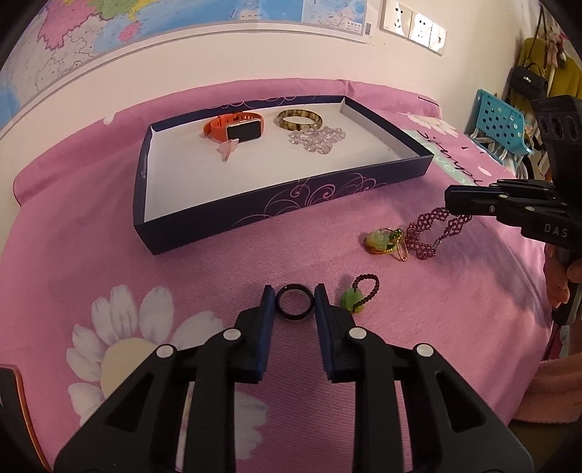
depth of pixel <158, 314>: 11 centimetres
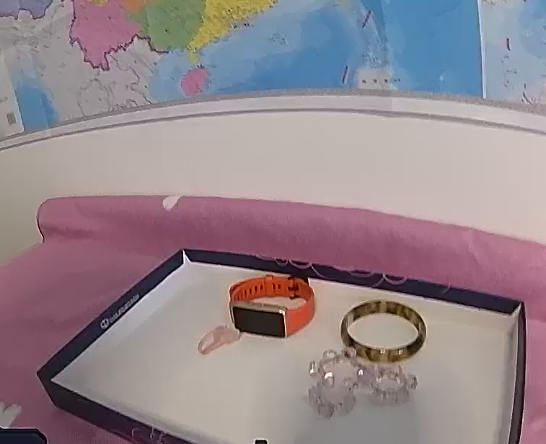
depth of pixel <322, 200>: 44 centimetres
